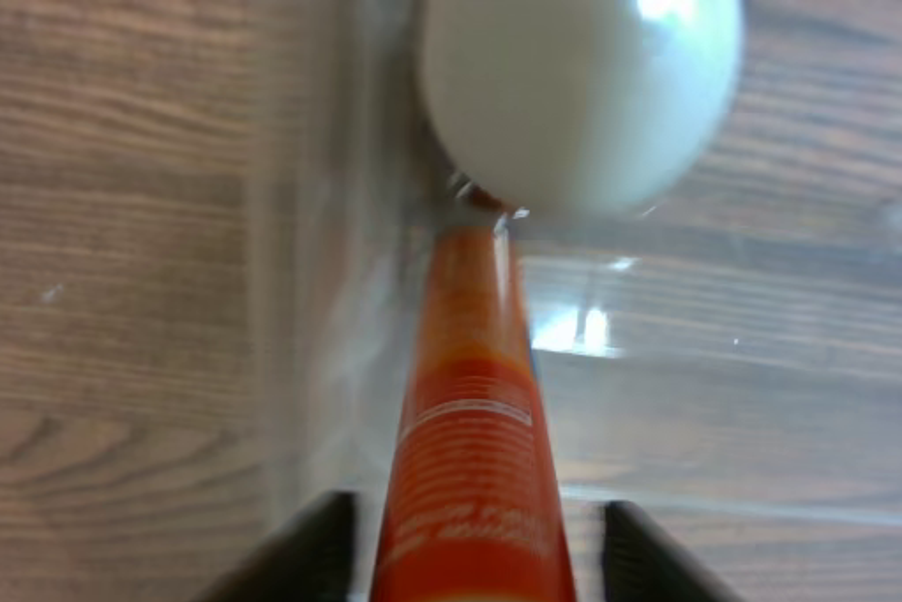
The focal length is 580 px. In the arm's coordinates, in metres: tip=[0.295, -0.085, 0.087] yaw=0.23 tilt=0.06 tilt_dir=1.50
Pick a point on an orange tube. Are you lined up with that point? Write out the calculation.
Orange tube: at (475, 564)
Going straight down, the gripper lands at: (468, 307)
Error right in the picture ≈ 0.000 m
Error up in the picture ≈ 0.015 m (measured parallel to the ground, though from here the point appears below the landing spot)
Picture right, in the arm's axes = (cos(yaw), sin(yaw)) = (cos(0.23), sin(0.23)) = (0.974, 0.228)
Picture up, in the arm's axes = (-sin(yaw), cos(yaw)) = (-0.228, 0.974)
Move = error right × picture right + error up × picture up = 0.000 × (0.974, 0.228) + 0.015 × (-0.228, 0.974) = (-0.003, 0.015) m
Goal = tip + move = (0.295, -0.085) + (-0.003, 0.015) = (0.292, -0.070) m
Distance to move = √((-0.003)² + 0.015²) = 0.015 m
Lined up (within 0.02 m)? 0.015 < 0.02, so yes
